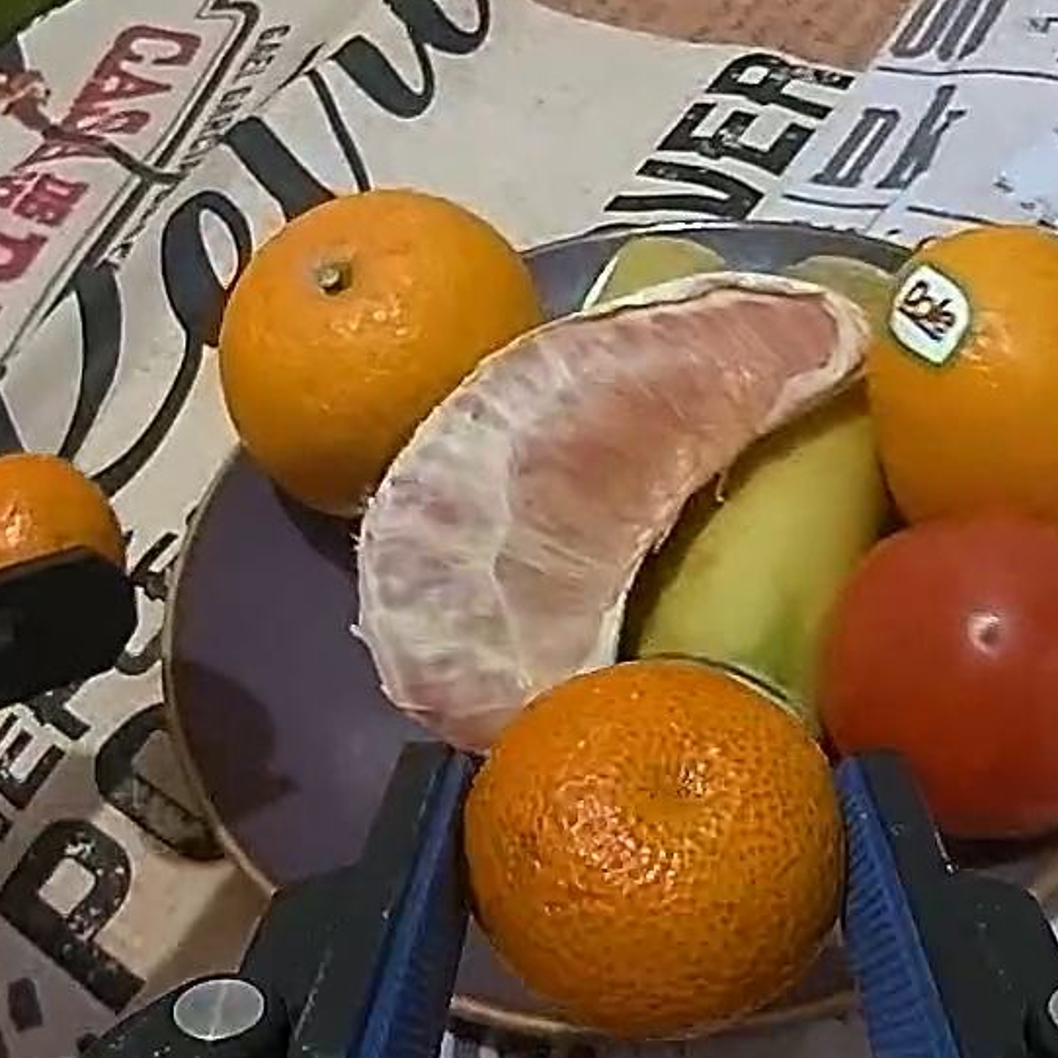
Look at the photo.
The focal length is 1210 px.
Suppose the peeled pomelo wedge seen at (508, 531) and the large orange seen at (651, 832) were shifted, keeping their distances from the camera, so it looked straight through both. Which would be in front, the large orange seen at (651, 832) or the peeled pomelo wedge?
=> the large orange
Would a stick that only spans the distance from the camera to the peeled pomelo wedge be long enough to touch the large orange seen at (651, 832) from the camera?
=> yes
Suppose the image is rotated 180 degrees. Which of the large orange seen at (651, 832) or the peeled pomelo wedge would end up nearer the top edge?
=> the large orange
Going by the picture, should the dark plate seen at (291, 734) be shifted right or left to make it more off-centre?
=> left
